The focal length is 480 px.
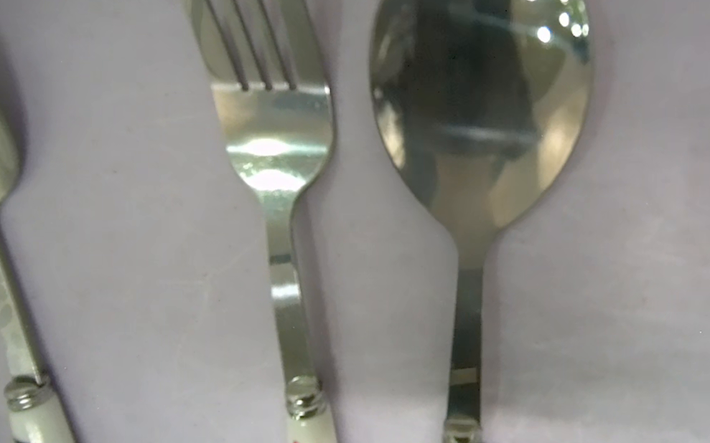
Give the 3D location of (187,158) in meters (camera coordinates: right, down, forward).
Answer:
(-0.033, -0.012, 0.108)

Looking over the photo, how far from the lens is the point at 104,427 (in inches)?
5.75

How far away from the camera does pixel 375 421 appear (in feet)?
0.392

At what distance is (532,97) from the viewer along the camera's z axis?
0.254 ft

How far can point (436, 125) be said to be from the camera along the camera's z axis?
0.084 metres

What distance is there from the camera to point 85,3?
102 mm

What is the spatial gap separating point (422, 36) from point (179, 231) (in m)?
0.068

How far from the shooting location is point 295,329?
0.369 feet

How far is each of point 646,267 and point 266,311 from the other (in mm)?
83

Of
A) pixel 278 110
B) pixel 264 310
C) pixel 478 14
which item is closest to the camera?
pixel 478 14

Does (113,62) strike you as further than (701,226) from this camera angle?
Yes

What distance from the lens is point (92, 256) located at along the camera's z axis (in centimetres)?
12.5

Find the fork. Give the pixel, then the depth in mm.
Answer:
(270,120), 98 mm

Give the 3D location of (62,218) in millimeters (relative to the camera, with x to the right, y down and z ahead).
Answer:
(-63, -1, 123)

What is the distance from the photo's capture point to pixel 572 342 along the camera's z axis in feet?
0.317

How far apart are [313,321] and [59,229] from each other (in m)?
0.060

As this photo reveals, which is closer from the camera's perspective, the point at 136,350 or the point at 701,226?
the point at 701,226

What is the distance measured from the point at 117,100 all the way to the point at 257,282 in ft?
0.145

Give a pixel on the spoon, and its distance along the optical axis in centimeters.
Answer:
(481, 66), 7.8 centimeters
